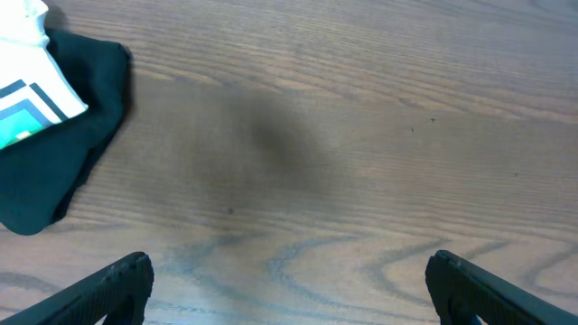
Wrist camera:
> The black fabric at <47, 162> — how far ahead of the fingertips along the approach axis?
0.17 m
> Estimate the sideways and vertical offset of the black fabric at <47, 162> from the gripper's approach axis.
left by 0.23 m and down by 0.05 m
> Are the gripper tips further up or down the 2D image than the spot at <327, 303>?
up
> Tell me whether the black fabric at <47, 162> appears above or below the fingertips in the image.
above
